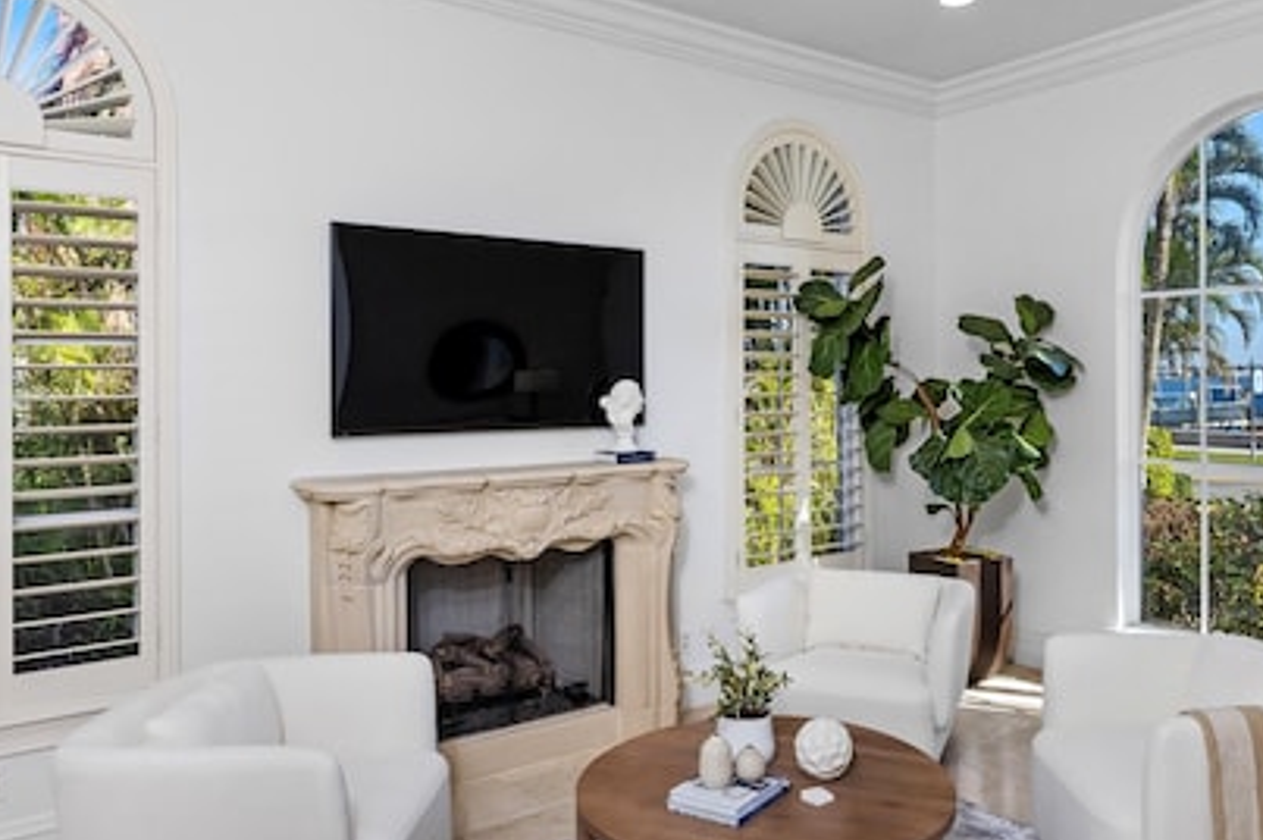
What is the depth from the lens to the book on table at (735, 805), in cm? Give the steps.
Edges: (665, 799), (783, 796)
Physical size across the line of sight ≈ 30.9 cm
Size in the image = √((783 - 665)² + (799 - 796)²) = 118 px
Focal length ≈ 1040 px
Distance from the camera = focal length · physical size / size in the image = 1040 · 30.9 / 118 = 272.3 cm
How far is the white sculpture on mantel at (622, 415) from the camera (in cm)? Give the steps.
Edges: (615, 381), (636, 449)
Physical size across the line of sight ≈ 31.1 cm
Size in the image = √((636 - 615)² + (449 - 381)²) = 71 px
Distance from the camera = focal length · physical size / size in the image = 1040 · 31.1 / 71 = 455.5 cm
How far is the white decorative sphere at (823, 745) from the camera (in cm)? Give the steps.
Edges: (823, 716), (823, 782)
Physical size across the line of sight ≈ 18.5 cm
Size in the image = 782 - 716 = 66 px
Distance from the camera = focal length · physical size / size in the image = 1040 · 18.5 / 66 = 291.5 cm
